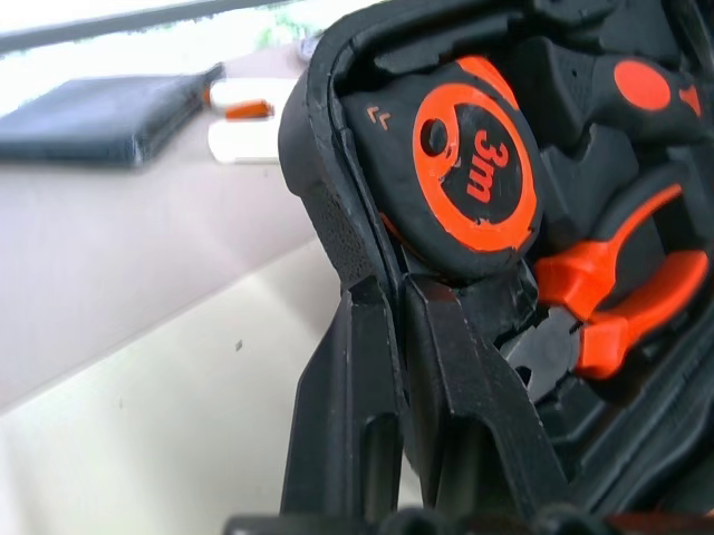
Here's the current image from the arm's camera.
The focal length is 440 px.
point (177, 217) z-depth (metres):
0.274
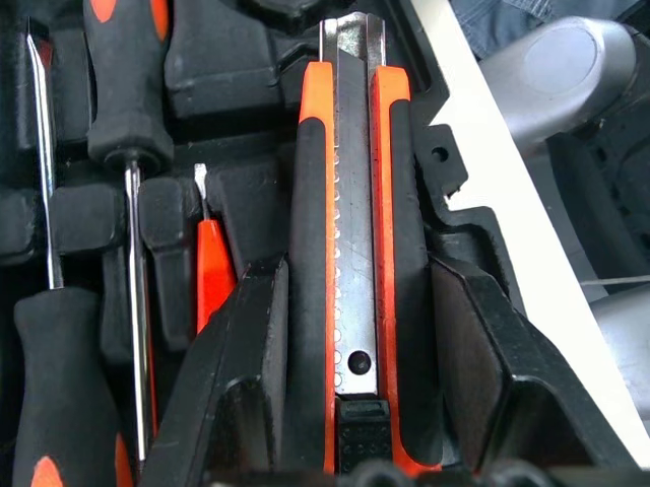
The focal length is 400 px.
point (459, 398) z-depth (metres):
0.076
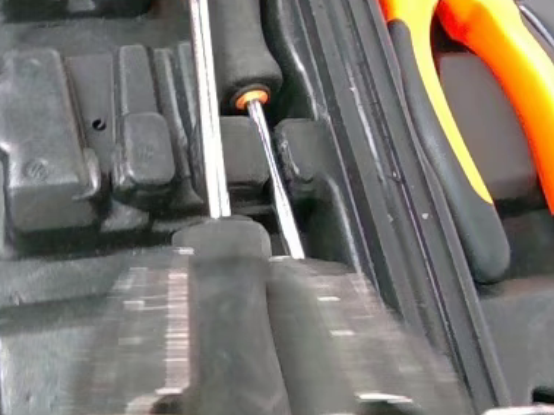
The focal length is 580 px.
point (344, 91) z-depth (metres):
0.159
